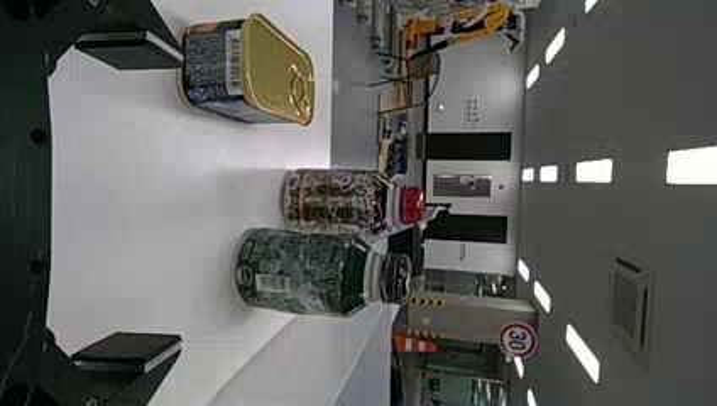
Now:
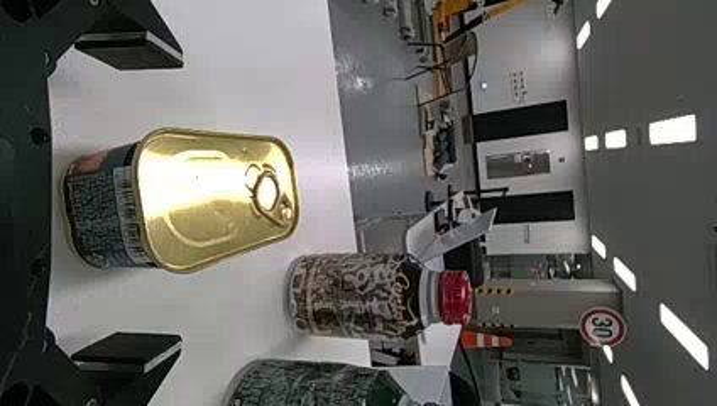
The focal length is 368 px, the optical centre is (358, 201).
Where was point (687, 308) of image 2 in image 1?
[588, 329]
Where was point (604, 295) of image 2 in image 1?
[522, 314]
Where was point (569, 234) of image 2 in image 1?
[499, 256]
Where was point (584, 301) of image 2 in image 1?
[505, 317]
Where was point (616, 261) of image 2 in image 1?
[536, 284]
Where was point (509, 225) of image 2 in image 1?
[448, 242]
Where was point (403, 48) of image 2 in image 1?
[371, 56]
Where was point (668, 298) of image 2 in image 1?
[575, 319]
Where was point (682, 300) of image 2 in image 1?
[585, 321]
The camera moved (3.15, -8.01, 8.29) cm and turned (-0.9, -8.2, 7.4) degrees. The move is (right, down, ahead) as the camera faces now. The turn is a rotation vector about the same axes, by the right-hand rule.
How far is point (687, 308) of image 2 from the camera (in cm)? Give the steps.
Match in image 1: (588, 329)
Lens distortion: small
With the camera's turn undone = (588, 329) rotated by (0.9, 8.2, -7.4) degrees = (684, 299)
Disparity in y = 299 - 308 = -9 px, too small to triangulate
Depth by eye ≈ 393.5 cm
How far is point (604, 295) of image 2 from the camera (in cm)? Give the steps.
Match in image 1: (522, 314)
Lens distortion: small
With the camera's turn undone = (522, 314) rotated by (0.9, 8.2, -7.4) degrees = (603, 289)
Disparity in y = 289 - 295 = -6 px, too small to triangulate
Depth by eye ≈ 635.1 cm
